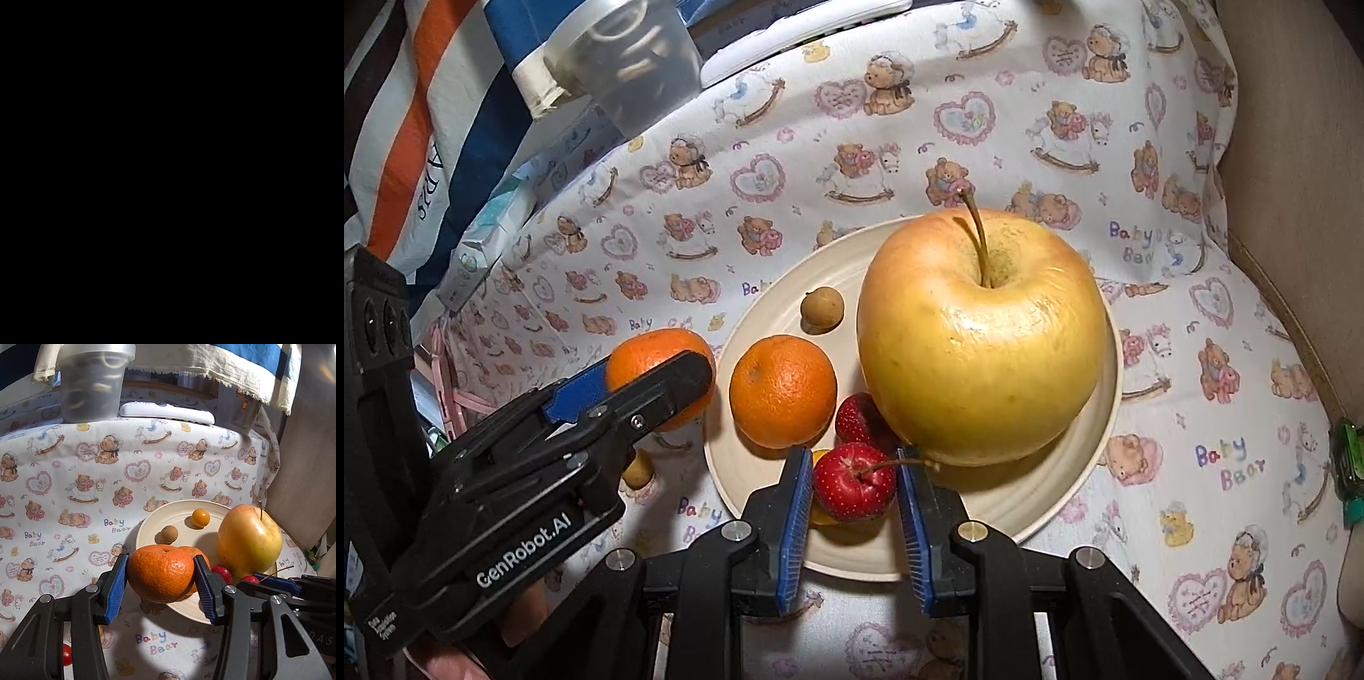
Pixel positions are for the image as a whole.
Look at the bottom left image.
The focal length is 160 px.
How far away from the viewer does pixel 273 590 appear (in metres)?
0.105

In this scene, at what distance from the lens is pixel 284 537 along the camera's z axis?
28.9 cm

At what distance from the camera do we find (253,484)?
11.80 inches

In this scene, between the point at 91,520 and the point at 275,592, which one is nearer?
the point at 275,592

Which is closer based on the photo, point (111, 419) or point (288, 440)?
point (111, 419)

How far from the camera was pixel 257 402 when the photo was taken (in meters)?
0.211

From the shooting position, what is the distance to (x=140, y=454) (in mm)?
199

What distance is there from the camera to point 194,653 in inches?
4.44

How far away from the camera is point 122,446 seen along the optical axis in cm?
18.1

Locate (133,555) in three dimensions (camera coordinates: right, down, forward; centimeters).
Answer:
(-2.5, 3.0, 11.0)

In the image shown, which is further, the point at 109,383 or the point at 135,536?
the point at 135,536

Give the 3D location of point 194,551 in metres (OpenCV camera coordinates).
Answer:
(0.027, 0.040, 0.160)

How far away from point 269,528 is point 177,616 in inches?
5.52

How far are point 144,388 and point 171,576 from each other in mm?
353

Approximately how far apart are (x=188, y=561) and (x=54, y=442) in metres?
0.181

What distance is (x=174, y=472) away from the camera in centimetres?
23.9

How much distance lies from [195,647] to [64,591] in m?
0.152
